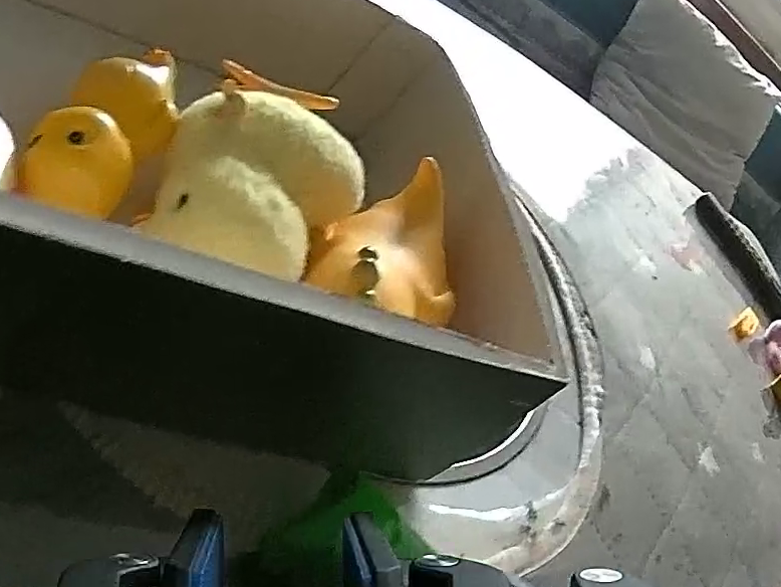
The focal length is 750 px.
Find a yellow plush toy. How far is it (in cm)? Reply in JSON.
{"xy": [258, 169], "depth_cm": 22.4}
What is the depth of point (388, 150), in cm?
33.9
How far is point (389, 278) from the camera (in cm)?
22.9
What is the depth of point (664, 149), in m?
1.874
